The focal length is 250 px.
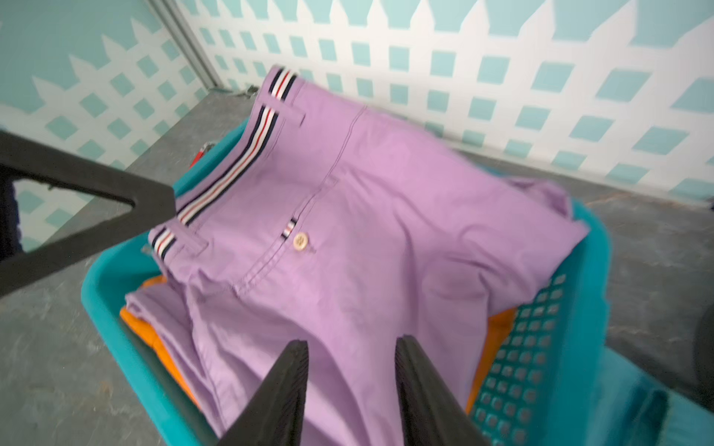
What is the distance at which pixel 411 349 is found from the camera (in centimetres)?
8.4

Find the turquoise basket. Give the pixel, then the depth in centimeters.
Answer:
(559, 328), 15.1 centimeters

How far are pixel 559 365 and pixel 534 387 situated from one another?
0.72 inches

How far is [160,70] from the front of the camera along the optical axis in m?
0.523

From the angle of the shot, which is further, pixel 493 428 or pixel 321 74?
pixel 321 74

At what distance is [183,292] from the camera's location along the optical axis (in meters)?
0.220

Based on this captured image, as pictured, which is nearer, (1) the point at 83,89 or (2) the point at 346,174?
(2) the point at 346,174

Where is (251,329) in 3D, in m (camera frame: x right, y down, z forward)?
(-0.072, 0.074, 0.180)

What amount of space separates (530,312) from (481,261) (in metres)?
0.051

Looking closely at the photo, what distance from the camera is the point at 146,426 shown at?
25.1 cm

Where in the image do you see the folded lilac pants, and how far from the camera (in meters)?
(367, 231), 0.211 meters

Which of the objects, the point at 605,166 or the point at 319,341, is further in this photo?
the point at 605,166

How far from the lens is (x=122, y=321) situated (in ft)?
0.645

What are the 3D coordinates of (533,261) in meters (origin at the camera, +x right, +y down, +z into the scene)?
(0.121, 0.027, 0.167)

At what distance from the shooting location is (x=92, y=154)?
475 mm

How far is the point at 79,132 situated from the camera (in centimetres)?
45.1

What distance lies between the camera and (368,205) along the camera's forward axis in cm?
22.4

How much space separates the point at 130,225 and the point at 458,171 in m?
0.206

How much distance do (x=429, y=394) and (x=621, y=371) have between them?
9.13 inches
